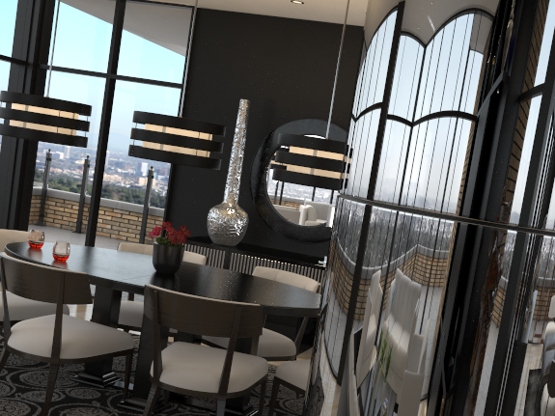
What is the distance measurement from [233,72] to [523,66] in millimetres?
6466

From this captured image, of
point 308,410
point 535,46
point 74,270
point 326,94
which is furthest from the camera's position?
point 326,94

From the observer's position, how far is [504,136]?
120cm

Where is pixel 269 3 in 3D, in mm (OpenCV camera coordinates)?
(-55, -1614, 6872)

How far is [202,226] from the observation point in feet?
25.1

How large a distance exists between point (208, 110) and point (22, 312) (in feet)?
9.85

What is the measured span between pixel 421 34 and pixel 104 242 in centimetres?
694

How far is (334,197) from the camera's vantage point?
7.24m

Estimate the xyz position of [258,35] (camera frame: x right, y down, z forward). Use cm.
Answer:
(-16, -148, 747)

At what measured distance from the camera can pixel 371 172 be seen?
4.35 ft

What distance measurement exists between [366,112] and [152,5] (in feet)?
22.1

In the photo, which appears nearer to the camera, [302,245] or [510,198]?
[510,198]

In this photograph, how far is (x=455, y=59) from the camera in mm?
1223

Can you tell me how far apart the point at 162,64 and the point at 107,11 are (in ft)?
2.40

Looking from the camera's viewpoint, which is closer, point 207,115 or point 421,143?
point 421,143

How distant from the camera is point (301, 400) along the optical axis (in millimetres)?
5482

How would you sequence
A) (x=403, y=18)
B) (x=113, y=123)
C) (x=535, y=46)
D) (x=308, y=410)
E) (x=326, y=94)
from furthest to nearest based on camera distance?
(x=113, y=123) → (x=326, y=94) → (x=308, y=410) → (x=403, y=18) → (x=535, y=46)

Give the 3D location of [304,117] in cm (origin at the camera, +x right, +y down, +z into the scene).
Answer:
(23, -77, 734)

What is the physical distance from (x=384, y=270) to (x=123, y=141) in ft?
22.4

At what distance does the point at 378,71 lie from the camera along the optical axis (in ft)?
4.41

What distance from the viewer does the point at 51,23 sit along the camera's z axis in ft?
26.6

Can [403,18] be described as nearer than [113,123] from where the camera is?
Yes

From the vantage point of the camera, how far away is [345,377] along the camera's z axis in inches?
52.2
